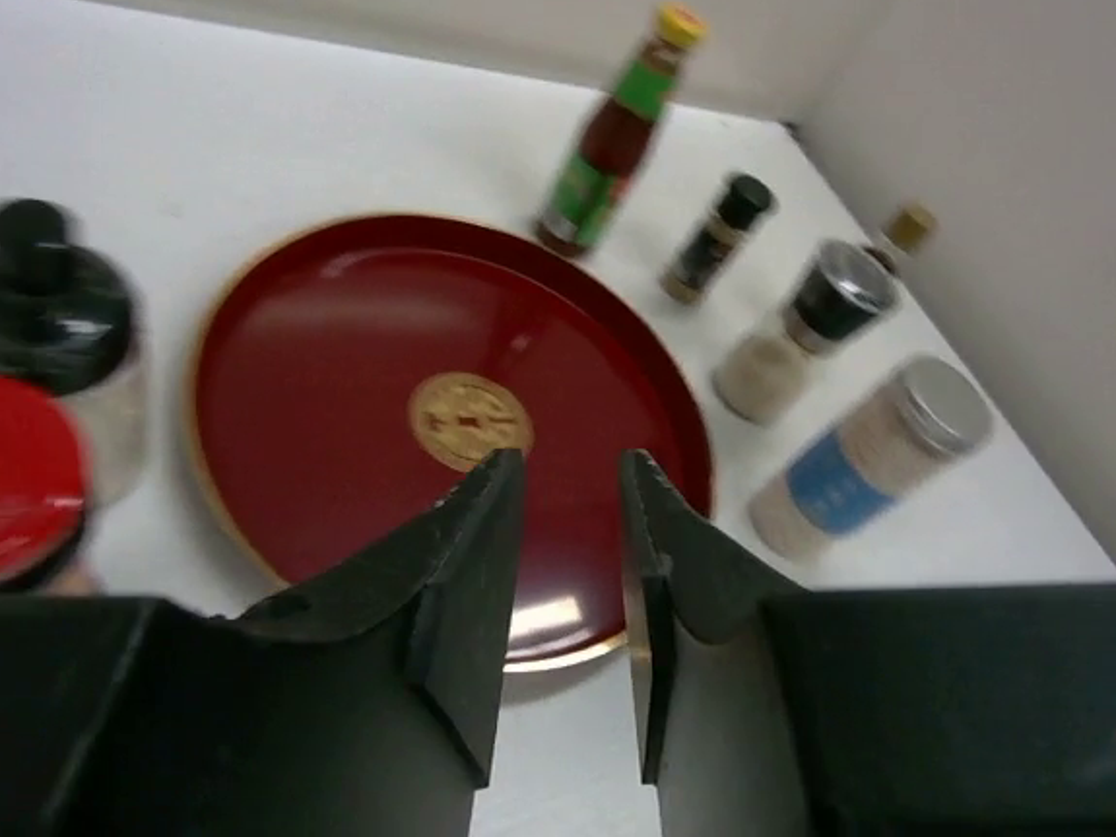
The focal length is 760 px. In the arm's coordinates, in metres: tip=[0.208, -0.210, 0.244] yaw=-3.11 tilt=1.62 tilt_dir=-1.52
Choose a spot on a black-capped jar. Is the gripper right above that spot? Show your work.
Black-capped jar: pixel (59, 303)
Spot straight below the gripper: (340, 773)
Offset right in the image ≈ -0.139 m
Offset up in the image ≈ 0.102 m
Image right, in the arm's axes = (cos(yaw), sin(yaw)) = (cos(-3.11), sin(-3.11)) = (-1.000, -0.032)
Image up, in the arm's axes = (-sin(yaw), cos(yaw)) = (0.032, -1.000)
Move = offset right × image right + offset up × image up = -0.139 × (-1.000, -0.032) + 0.102 × (0.032, -1.000) = (0.142, -0.098) m
New position = tip + move = (0.208, -0.210) + (0.142, -0.098) = (0.350, -0.308) m
Length of the move = √(0.142² + (-0.098)²) = 0.173 m
Lined up (within 0.02 m)? 0.173 ≥ 0.02, so no
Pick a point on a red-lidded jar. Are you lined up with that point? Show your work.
Red-lidded jar: pixel (33, 453)
Spot straight below the gripper: (340, 773)
Offset right in the image ≈ -0.116 m
Offset up in the image ≈ 0.036 m
Image right, in the arm's axes = (cos(yaw), sin(yaw)) = (cos(-3.11), sin(-3.11)) = (-1.000, -0.032)
Image up, in the arm's axes = (-sin(yaw), cos(yaw)) = (0.032, -1.000)
Move = offset right × image right + offset up × image up = -0.116 × (-1.000, -0.032) + 0.036 × (0.032, -1.000) = (0.117, -0.032) m
New position = tip + move = (0.208, -0.210) + (0.117, -0.032) = (0.325, -0.242) m
Length of the move = √(0.117² + (-0.032)²) = 0.121 m
Lined up (within 0.02 m)? 0.121 ≥ 0.02, so no
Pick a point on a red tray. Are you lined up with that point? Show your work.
Red tray: pixel (387, 350)
Spot straight below the gripper: (340, 773)
Offset right in the image ≈ -0.023 m (measured in the arm's xy plane; from this camera angle, the point appears right of the landing spot)
Offset up in the image ≈ 0.227 m
Image right, in the arm's axes = (cos(yaw), sin(yaw)) = (cos(-3.11), sin(-3.11)) = (-1.000, -0.032)
Image up, in the arm's axes = (-sin(yaw), cos(yaw)) = (0.032, -1.000)
Move = offset right × image right + offset up × image up = -0.023 × (-1.000, -0.032) + 0.227 × (0.032, -1.000) = (0.030, -0.226) m
New position = tip + move = (0.208, -0.210) + (0.030, -0.226) = (0.238, -0.436) m
Length of the move = √(0.030² + (-0.226)²) = 0.228 m
Lined up (within 0.02 m)? 0.228 ≥ 0.02, so no
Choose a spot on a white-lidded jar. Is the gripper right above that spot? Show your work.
White-lidded jar: pixel (926, 418)
Spot straight below the gripper: (340, 773)
Offset right in the image ≈ 0.236 m
Offset up in the image ≈ 0.159 m
Image right, in the arm's axes = (cos(yaw), sin(yaw)) = (cos(-3.11), sin(-3.11)) = (-1.000, -0.032)
Image up, in the arm's axes = (-sin(yaw), cos(yaw)) = (0.032, -1.000)
Move = offset right × image right + offset up × image up = 0.236 × (-1.000, -0.032) + 0.159 × (0.032, -1.000) = (-0.231, -0.167) m
New position = tip + move = (0.208, -0.210) + (-0.231, -0.167) = (-0.023, -0.377) m
Length of the move = √((-0.231)² + (-0.167)²) = 0.285 m
Lined up (within 0.02 m)? 0.285 ≥ 0.02, so no
